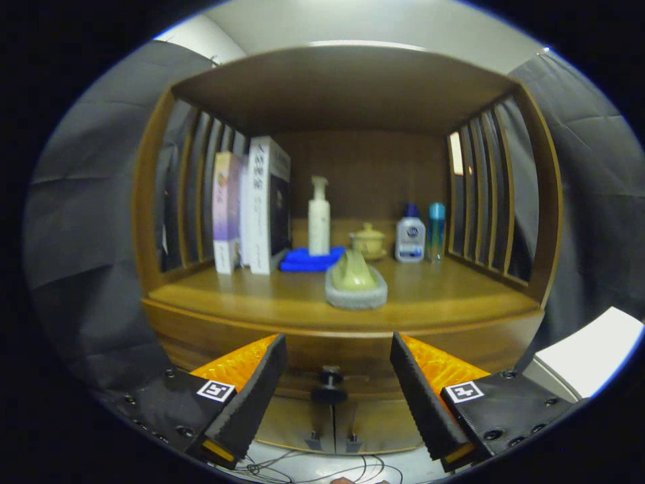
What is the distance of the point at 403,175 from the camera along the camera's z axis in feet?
1.62

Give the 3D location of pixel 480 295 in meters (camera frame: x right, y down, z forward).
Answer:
(0.209, 0.081, 0.232)

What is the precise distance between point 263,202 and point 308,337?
0.25 metres

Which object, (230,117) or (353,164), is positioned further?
(353,164)

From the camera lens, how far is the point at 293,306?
235 mm

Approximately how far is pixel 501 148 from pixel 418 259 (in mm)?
307

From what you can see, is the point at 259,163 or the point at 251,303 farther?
the point at 259,163

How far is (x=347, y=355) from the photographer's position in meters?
0.18

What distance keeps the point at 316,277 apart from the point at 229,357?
0.24 metres

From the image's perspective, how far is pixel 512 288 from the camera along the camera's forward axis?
0.23 metres

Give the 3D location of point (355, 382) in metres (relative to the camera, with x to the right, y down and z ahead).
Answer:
(0.030, 0.172, 0.187)

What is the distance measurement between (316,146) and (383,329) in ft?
1.63

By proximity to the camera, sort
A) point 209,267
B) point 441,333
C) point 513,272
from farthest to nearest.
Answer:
point 209,267, point 513,272, point 441,333

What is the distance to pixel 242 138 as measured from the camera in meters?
0.50

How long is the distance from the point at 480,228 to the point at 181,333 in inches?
20.83

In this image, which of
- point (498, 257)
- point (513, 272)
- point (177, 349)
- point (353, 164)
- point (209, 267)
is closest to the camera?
point (177, 349)

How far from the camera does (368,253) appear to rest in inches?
17.09

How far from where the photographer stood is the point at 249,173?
34.3 centimetres

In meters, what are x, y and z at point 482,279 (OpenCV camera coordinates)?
(0.266, 0.070, 0.295)

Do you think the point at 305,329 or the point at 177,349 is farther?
the point at 177,349

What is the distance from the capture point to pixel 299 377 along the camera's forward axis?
19.4 centimetres

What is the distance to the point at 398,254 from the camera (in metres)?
0.43

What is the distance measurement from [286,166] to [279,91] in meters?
0.20
